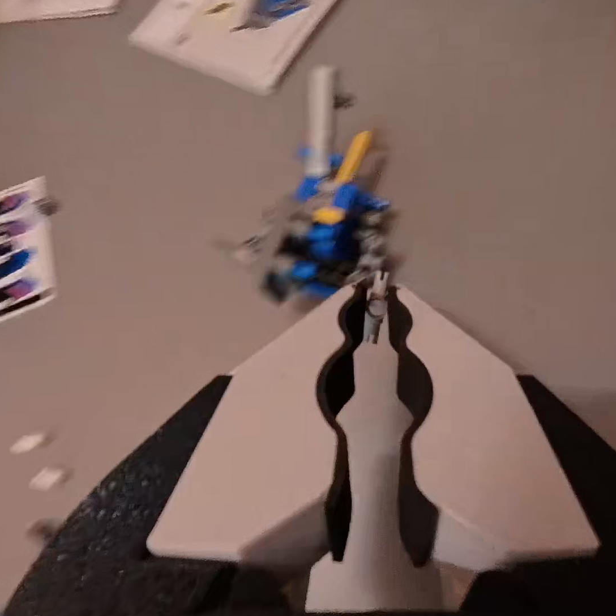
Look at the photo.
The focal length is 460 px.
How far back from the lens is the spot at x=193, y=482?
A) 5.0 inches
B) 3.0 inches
B
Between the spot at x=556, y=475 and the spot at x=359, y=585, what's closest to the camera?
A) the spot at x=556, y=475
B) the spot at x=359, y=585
A
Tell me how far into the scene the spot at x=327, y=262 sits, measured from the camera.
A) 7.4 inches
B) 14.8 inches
A
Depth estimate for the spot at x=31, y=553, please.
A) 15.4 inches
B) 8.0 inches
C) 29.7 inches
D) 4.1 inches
B
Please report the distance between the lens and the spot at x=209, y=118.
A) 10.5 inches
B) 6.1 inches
A
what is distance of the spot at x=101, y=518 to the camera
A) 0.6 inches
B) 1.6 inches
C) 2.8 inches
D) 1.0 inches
C
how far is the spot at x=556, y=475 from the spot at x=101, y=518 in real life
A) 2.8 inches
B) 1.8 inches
A
